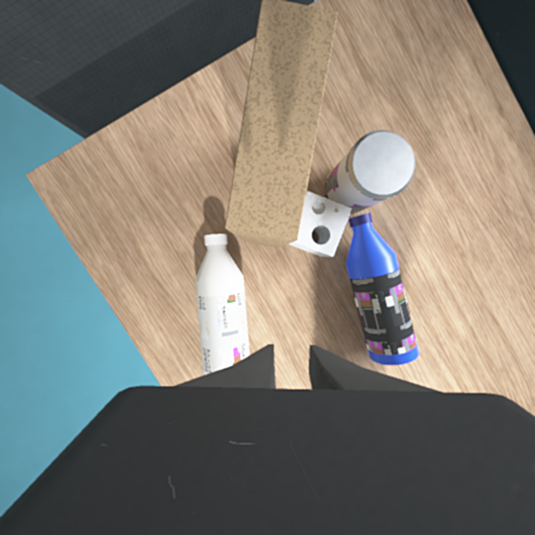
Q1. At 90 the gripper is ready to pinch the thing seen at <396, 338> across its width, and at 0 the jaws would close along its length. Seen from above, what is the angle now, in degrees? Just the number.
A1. 74

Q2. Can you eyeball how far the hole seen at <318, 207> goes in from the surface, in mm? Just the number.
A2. 6

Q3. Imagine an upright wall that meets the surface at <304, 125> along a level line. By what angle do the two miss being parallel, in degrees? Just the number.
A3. 90

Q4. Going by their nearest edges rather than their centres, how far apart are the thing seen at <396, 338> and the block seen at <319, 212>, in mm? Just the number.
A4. 10

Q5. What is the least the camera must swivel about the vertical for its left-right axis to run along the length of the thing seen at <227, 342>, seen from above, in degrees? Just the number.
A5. 86

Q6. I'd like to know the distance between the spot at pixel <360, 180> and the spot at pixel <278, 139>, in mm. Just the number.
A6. 132

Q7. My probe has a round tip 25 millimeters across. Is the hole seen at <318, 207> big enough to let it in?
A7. no

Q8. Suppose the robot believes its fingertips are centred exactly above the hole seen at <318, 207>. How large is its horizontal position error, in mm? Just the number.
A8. 121

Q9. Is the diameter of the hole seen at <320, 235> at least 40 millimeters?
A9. no

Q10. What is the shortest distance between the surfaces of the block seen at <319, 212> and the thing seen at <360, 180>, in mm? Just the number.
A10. 6

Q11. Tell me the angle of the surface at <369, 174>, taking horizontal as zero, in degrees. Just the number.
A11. 0

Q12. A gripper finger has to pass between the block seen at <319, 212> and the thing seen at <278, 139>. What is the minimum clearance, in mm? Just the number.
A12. 7

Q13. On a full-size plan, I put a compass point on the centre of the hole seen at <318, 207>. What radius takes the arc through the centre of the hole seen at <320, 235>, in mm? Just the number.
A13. 34

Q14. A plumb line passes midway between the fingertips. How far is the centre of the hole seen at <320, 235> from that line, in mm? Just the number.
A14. 95

